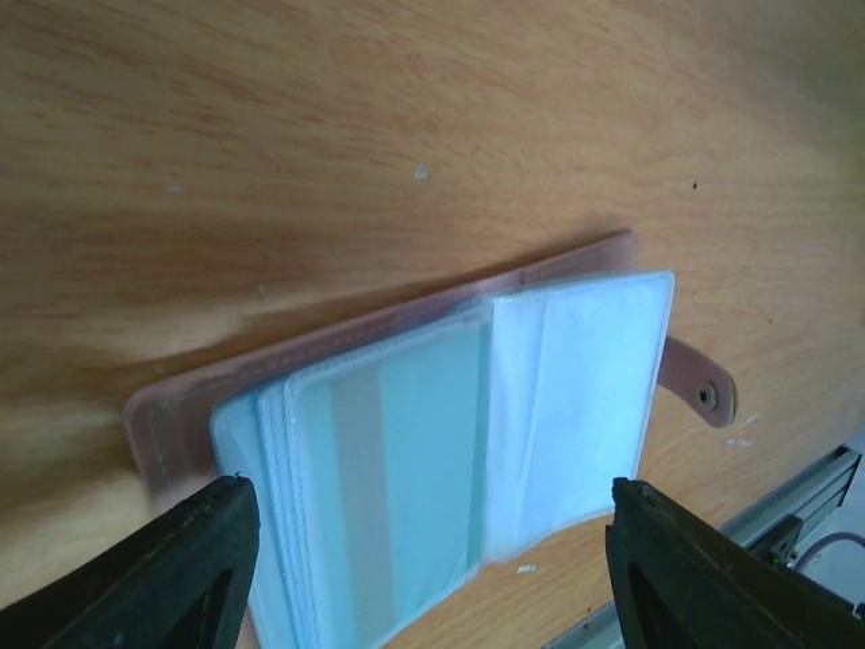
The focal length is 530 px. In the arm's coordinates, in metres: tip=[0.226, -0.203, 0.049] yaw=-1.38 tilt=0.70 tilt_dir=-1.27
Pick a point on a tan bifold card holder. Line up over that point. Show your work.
Tan bifold card holder: pixel (415, 440)
Spot straight below the gripper: (348, 437)
Error right in the picture ≈ 0.019 m
Error up in the picture ≈ -0.009 m
Picture right, in the arm's axes = (cos(yaw), sin(yaw)) = (cos(-1.38), sin(-1.38)) = (0.190, -0.982)
Picture up, in the arm's axes = (-sin(yaw), cos(yaw)) = (0.982, 0.190)
Move = error right × picture right + error up × picture up = 0.019 × (0.190, -0.982) + (-0.009) × (0.982, 0.190) = (-0.005, -0.020) m
Target = tip + move = (0.226, -0.203) + (-0.005, -0.020) = (0.221, -0.223) m
Distance to move = √((-0.005)² + (-0.020)²) = 0.021 m
Lined up before moving (within 0.02 m)? 0.021 ≥ 0.02, so no
